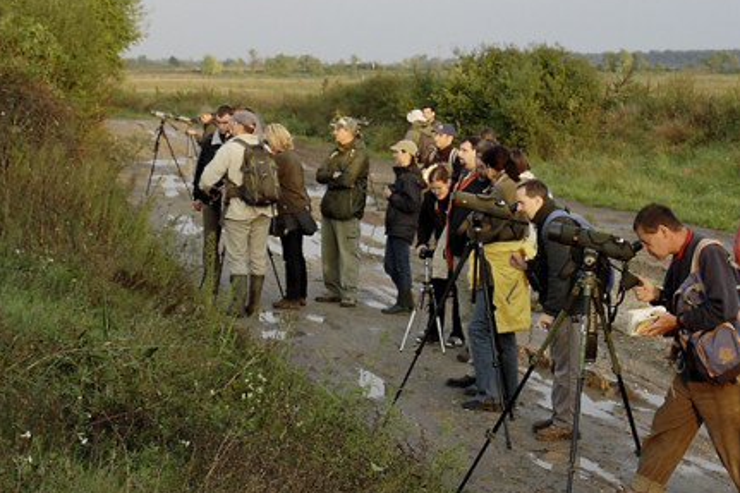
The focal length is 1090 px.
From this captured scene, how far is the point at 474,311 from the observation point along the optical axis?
8904mm

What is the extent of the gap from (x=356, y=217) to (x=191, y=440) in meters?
6.83

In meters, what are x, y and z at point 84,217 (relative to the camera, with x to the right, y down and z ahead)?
(-2.71, -0.28, 10.25)

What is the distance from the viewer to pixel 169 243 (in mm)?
12752

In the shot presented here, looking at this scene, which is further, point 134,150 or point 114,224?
point 134,150

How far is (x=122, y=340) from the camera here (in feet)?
21.5

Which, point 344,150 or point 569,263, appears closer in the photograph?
point 569,263

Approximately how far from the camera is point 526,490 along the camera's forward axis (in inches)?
283

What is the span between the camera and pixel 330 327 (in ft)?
36.8

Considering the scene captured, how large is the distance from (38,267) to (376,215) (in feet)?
40.6

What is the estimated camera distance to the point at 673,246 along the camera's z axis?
6577mm

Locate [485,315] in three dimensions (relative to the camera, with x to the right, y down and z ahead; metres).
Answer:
(0.90, 0.53, 8.78)

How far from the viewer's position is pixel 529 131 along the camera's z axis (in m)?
30.2

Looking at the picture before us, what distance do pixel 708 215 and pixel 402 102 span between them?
18.6 metres

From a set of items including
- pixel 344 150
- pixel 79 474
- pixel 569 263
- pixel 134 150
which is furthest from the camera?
pixel 134 150

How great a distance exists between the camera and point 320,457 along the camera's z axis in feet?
19.0

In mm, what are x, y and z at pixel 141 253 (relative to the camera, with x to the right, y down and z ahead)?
(-2172, 62, 10307)

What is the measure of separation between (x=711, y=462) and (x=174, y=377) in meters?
4.00

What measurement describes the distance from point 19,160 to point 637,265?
26.2 feet

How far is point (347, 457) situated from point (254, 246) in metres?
5.17

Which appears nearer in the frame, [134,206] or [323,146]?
[134,206]

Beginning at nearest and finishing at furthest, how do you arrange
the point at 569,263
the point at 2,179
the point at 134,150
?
the point at 569,263
the point at 2,179
the point at 134,150

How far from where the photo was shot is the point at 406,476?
6.09 m
